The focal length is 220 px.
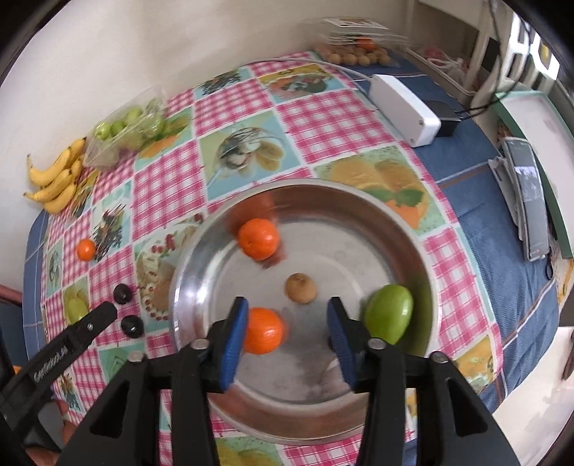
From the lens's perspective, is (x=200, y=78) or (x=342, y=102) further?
(x=200, y=78)

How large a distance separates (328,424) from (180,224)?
10.10 inches

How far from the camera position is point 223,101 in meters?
0.299

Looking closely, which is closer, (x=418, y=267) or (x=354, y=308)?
(x=418, y=267)

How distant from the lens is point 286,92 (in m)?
0.278

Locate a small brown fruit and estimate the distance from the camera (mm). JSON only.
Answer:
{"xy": [300, 288], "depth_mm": 174}

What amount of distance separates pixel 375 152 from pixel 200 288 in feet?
0.797

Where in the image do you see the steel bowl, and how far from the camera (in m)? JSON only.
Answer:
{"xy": [405, 229], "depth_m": 0.164}

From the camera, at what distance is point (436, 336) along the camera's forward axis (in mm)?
134

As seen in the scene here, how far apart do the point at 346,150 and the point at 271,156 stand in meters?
0.090

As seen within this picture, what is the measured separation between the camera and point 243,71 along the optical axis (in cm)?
32.3

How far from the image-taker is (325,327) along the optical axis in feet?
0.602

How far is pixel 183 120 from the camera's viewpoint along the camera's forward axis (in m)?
0.303

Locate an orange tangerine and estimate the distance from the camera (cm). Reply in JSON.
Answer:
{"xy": [264, 331], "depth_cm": 15.7}

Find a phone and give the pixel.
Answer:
(531,201)

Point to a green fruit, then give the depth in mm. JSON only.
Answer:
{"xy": [389, 314], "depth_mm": 148}

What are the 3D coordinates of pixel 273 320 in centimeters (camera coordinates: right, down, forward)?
(-1.0, 5.8, 16.5)

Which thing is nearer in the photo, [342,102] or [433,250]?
[433,250]

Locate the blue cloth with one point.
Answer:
(502,258)

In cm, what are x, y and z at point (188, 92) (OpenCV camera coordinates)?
(-19.9, -31.5, 33.6)

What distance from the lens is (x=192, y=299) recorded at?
7.52 inches

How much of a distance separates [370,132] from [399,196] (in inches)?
3.84

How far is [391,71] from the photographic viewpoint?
281 millimetres
